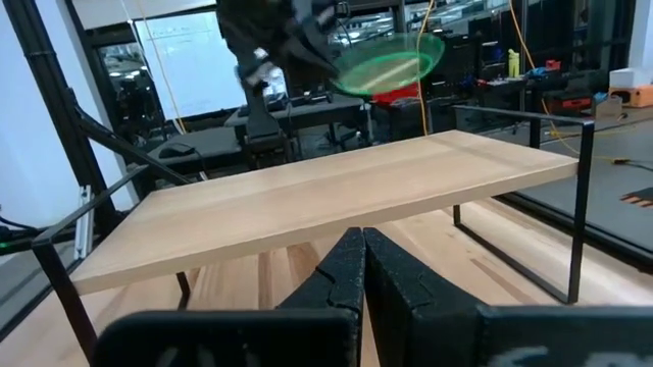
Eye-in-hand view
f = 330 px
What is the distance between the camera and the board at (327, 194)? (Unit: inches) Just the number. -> 11.6
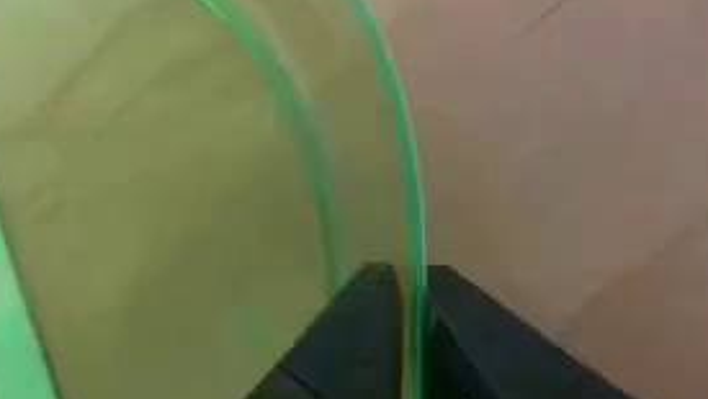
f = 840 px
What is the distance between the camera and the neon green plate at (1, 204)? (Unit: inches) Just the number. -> 5.3
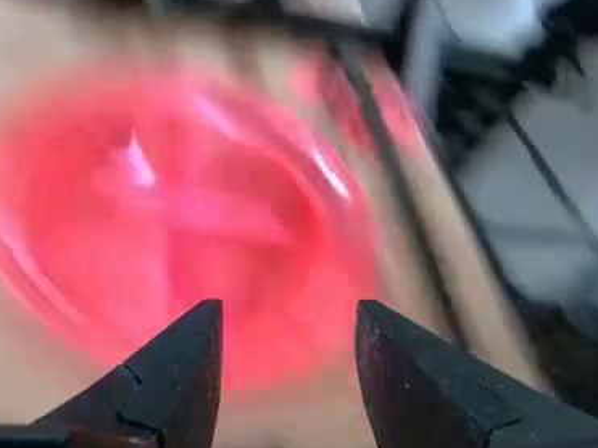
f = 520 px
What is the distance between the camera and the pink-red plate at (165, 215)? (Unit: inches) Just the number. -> 8.7
